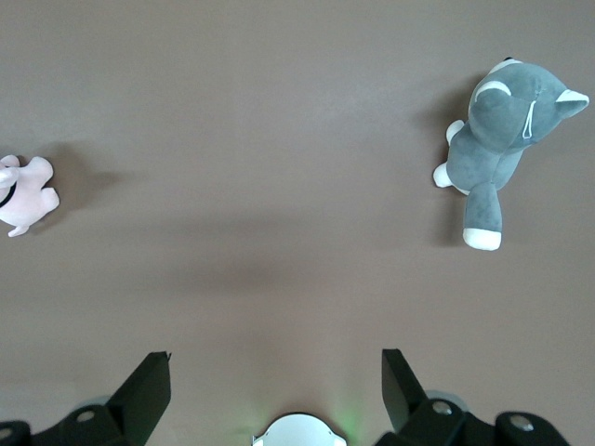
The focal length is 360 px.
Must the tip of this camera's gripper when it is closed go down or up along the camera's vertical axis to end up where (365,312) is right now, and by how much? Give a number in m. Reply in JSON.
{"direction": "down", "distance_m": 0.105}

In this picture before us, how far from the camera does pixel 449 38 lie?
0.574 meters

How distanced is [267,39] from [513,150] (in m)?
0.413

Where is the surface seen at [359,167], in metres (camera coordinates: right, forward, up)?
(0.102, 0.619, 0.098)

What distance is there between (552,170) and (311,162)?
412mm

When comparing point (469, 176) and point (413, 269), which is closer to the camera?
point (469, 176)

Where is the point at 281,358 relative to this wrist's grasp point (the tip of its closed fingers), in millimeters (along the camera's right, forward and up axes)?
(-25, 530, -199)

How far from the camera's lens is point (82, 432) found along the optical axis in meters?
0.096

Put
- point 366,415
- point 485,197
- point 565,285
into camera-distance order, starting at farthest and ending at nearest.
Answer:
point 366,415 → point 565,285 → point 485,197

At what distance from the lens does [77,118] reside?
0.615 metres

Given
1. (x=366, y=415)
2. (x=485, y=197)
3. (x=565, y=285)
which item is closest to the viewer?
(x=485, y=197)

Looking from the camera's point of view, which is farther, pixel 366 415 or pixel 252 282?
pixel 366 415

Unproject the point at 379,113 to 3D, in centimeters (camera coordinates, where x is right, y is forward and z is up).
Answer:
(13.4, 60.0, 18.5)

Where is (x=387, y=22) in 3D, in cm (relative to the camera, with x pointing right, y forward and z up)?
(14.0, 57.2, 32.4)

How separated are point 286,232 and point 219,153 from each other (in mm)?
180

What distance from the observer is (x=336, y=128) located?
1.993 feet

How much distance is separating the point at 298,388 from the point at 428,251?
0.365 m

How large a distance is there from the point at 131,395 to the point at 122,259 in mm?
612

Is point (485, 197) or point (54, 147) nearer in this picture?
point (485, 197)

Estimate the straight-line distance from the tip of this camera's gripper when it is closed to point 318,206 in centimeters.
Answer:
48.1

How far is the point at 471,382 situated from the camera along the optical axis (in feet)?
2.275

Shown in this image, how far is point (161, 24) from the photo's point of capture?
0.582m

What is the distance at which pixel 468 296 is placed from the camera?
25.97 inches

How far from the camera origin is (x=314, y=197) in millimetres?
631

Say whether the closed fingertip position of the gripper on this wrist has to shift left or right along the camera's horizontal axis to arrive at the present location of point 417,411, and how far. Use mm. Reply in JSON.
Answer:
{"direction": "right", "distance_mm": 46}

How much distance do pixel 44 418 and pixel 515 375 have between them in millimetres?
950

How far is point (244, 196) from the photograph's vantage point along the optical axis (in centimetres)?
63.4
